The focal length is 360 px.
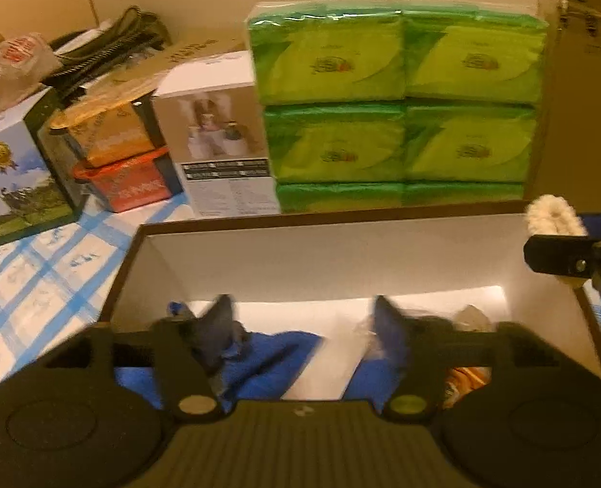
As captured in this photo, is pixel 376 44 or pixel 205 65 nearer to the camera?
pixel 376 44

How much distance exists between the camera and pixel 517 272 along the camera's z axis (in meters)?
0.28

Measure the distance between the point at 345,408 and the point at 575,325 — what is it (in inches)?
8.75

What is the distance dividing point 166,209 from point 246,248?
0.25 meters

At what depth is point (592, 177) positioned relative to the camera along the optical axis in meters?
0.26

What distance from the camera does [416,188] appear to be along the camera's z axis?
0.34 meters

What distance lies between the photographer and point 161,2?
0.96 metres

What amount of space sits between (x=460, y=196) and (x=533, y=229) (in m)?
0.19

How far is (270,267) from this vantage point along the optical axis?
1.046 feet

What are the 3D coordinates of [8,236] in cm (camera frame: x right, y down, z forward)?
(-52.8, 0.0, 49.4)

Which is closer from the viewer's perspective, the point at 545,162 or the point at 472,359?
the point at 472,359

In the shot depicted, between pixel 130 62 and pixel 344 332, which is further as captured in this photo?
pixel 130 62

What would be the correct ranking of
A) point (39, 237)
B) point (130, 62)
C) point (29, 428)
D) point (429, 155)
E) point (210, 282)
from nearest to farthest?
point (29, 428), point (429, 155), point (210, 282), point (39, 237), point (130, 62)

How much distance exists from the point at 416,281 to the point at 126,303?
0.26 metres

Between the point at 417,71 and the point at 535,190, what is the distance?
0.17 m

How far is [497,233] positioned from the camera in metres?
0.27

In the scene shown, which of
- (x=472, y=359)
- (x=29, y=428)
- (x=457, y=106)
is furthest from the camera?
(x=457, y=106)

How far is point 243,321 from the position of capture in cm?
35.3

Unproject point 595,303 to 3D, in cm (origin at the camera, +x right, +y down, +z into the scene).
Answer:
(31.1, 7.1, 28.3)

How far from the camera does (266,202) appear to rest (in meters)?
0.43

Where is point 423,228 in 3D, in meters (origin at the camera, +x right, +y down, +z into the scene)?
(0.097, -0.011, 0.274)

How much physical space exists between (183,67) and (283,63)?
0.572ft

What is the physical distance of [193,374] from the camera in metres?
0.07
